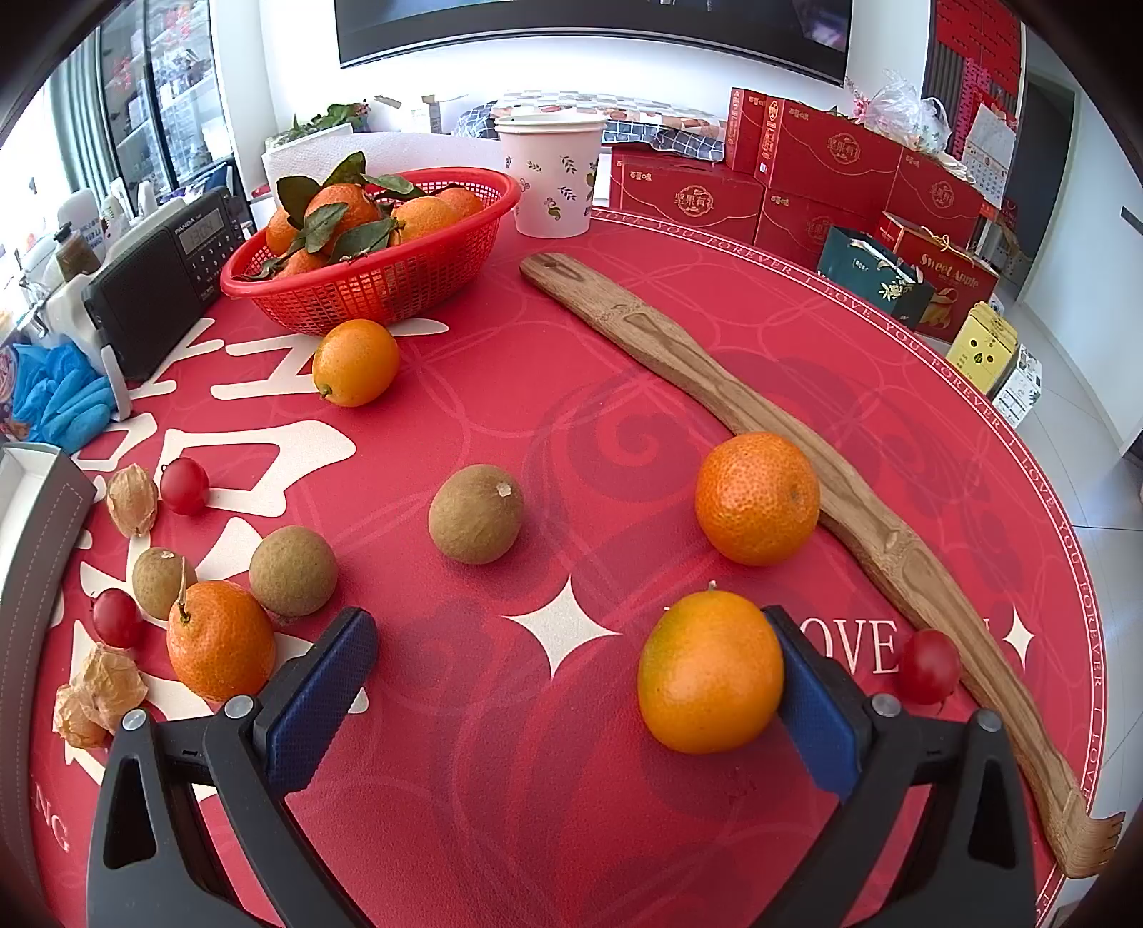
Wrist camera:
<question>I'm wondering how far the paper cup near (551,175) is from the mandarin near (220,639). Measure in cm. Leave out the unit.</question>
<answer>27.3</answer>
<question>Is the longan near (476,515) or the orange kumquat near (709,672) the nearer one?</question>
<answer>orange kumquat</answer>
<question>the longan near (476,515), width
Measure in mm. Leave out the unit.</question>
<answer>25</answer>
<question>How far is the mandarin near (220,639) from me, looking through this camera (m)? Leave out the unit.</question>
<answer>0.081</answer>
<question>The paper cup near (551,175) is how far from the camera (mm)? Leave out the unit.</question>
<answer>214</answer>
